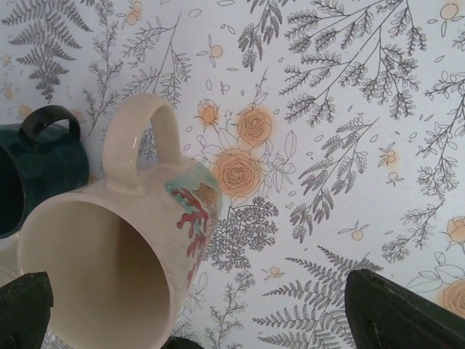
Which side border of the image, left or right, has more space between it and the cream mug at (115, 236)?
right

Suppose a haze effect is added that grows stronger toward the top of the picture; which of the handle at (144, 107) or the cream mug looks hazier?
the handle

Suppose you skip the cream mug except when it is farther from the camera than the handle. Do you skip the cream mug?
no

